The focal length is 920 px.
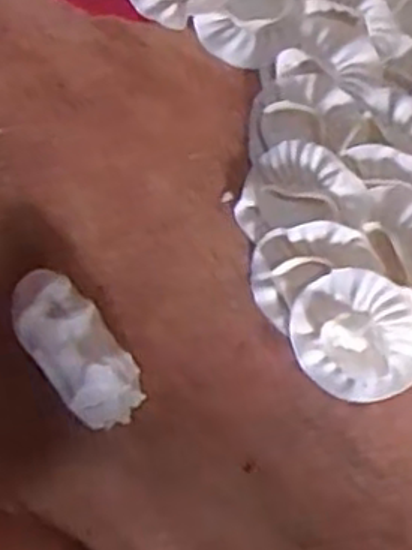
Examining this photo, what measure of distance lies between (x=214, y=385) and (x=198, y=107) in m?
0.169

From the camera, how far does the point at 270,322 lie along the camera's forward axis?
21.20 inches

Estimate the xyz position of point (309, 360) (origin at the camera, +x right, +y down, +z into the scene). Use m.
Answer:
(0.059, 0.048, 0.529)

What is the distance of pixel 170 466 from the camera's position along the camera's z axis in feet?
1.731

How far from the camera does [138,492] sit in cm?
52.6

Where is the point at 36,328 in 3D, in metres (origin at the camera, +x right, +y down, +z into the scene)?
(-0.090, 0.028, 0.501)

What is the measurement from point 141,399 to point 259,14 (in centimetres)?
24.3

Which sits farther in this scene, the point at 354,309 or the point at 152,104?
the point at 152,104

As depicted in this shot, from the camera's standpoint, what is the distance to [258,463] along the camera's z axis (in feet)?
1.723

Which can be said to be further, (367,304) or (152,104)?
(152,104)

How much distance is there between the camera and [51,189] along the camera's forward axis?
1.795 ft

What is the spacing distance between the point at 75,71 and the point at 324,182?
0.170 m

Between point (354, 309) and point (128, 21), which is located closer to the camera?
point (354, 309)

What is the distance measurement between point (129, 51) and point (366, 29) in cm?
14.8

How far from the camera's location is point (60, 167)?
0.551 metres

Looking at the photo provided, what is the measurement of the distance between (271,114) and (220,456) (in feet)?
0.654

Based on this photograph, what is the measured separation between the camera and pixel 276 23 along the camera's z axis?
21.97 inches

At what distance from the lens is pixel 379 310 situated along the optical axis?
507 millimetres

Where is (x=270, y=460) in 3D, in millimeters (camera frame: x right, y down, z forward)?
(36, 102, 525)

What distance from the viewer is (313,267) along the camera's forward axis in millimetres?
522

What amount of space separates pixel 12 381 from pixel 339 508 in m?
0.195
